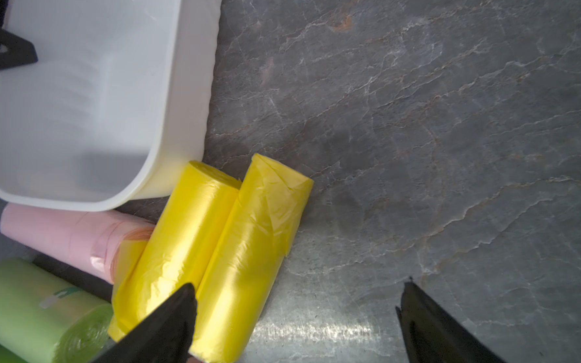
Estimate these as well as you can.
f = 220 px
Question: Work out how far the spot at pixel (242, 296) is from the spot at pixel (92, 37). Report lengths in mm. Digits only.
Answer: 280

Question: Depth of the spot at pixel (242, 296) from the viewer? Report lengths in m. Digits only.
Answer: 0.141

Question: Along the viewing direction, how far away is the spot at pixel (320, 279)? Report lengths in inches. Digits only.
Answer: 6.9

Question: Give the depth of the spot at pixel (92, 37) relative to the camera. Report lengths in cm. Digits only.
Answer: 22.4

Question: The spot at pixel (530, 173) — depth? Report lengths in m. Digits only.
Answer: 0.151

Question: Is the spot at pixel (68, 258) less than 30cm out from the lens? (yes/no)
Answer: yes

